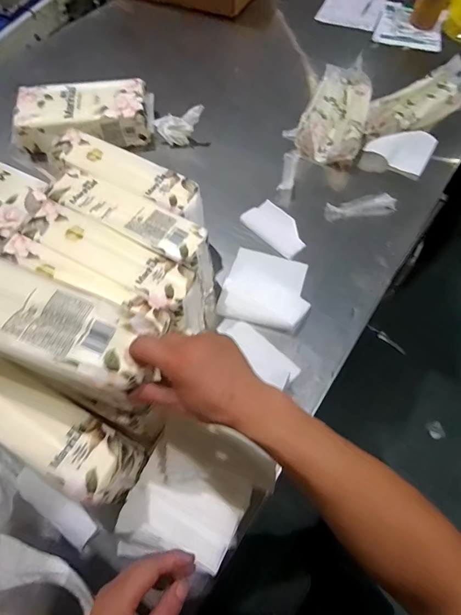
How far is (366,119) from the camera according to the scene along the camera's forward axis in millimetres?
965

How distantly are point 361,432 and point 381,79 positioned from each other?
138.1 centimetres

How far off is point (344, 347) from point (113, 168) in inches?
24.60

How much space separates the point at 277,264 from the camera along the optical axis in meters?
0.764

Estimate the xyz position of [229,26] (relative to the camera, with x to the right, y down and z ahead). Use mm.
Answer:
(-5, -1013, 1278)

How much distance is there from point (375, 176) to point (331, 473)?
854 mm

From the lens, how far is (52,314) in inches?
15.08

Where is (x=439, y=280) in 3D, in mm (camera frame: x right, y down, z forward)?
(935, -119, 1586)

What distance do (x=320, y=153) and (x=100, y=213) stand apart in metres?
0.605

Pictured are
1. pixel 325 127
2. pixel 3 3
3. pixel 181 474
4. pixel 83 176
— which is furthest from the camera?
pixel 3 3

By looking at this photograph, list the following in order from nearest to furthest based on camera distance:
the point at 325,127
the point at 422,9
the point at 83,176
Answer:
the point at 83,176
the point at 325,127
the point at 422,9

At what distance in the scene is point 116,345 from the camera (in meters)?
0.374

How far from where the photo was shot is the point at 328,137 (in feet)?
3.146

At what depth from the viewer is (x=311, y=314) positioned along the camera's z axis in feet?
2.341

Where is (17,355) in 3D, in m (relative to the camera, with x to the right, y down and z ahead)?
(-0.215, 0.048, 0.357)

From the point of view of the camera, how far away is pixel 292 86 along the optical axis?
1.385 m

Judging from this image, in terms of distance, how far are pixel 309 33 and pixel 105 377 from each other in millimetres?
1572

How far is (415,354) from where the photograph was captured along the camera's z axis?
159.0 cm

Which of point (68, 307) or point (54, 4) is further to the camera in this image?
point (54, 4)

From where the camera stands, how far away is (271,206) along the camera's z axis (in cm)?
85.4

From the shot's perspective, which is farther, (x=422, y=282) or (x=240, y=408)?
(x=422, y=282)

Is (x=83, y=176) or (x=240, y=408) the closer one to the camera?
(x=240, y=408)

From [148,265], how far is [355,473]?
435 millimetres
